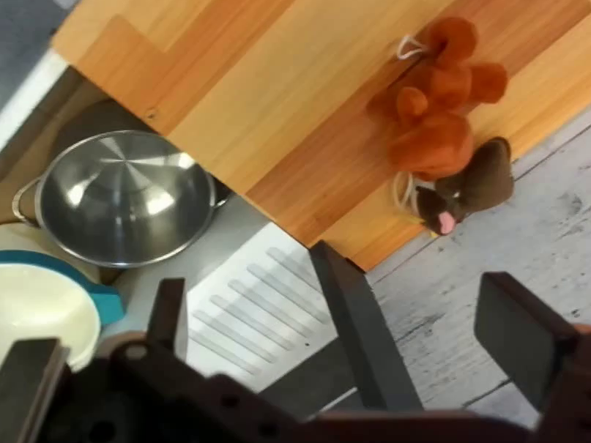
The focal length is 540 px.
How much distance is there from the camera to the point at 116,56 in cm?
27.1

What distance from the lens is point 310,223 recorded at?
0.35m

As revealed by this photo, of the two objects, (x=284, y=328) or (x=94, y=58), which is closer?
(x=94, y=58)

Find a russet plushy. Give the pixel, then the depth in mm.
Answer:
[436, 103], 281 mm

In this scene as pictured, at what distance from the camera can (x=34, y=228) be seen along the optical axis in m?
0.40

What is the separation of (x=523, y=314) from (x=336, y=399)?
0.27 metres

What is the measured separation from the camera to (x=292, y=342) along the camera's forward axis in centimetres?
41.1

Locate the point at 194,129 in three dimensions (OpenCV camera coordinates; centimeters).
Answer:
(-5.7, -5.2, 30.0)

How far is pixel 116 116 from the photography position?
0.34m

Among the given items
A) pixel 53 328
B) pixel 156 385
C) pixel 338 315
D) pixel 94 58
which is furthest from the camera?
pixel 53 328

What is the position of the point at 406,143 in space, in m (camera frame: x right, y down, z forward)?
(0.056, -0.039, 0.282)

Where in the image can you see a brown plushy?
(483, 181)

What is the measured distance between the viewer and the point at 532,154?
1.102 feet

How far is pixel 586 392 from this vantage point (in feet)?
0.30

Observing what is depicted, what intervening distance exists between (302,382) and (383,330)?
11.0 cm

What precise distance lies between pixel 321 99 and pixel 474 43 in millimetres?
80

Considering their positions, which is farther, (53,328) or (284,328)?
(53,328)

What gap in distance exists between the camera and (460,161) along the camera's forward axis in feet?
0.93

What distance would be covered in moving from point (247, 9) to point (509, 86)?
15.3 cm
